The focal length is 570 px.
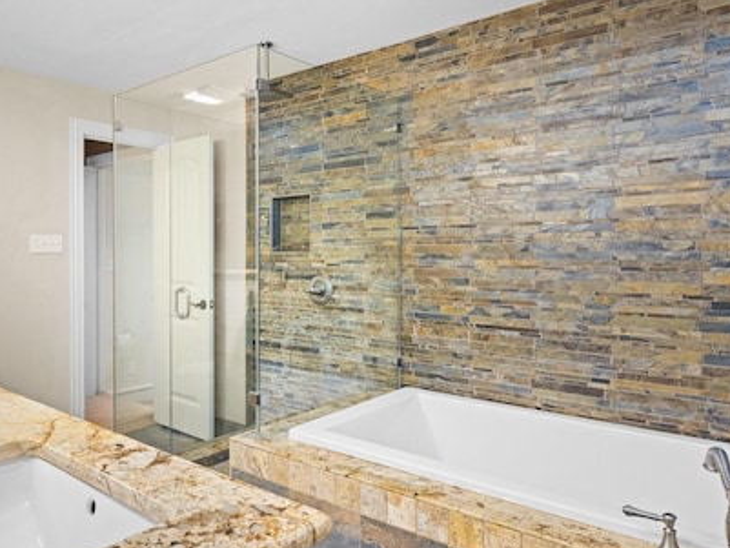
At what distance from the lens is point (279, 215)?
115 inches

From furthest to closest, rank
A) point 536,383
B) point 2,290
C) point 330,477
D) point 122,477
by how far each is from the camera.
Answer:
point 2,290 → point 536,383 → point 330,477 → point 122,477

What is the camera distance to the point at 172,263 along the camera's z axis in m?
3.21

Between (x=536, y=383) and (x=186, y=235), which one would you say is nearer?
(x=536, y=383)

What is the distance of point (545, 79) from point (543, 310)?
1.01 meters

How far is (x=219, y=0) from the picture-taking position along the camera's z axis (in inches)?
93.5

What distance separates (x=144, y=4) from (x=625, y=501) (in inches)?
112

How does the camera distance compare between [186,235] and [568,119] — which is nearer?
[568,119]

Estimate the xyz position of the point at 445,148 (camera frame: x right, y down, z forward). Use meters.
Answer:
(0.38, -0.62, 2.87)

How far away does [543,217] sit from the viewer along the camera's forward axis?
2.61 metres

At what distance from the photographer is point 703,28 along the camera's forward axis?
2266 mm

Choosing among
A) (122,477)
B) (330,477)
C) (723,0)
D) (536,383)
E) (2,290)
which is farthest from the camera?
(2,290)

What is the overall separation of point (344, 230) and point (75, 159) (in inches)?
74.1

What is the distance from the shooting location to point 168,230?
10.5 ft

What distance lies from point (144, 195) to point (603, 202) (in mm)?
2414

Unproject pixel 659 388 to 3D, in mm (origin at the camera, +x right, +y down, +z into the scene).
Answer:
(1137, 445, 2390)

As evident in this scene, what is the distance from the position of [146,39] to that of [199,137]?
56 centimetres

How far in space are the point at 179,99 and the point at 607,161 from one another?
7.03ft

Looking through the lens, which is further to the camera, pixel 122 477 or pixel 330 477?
pixel 330 477

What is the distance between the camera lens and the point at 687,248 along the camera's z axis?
233 centimetres

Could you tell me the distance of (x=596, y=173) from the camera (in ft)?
8.18

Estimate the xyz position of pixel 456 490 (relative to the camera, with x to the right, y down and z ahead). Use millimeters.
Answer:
(261, 641, 1755)

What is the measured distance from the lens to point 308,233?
3030mm
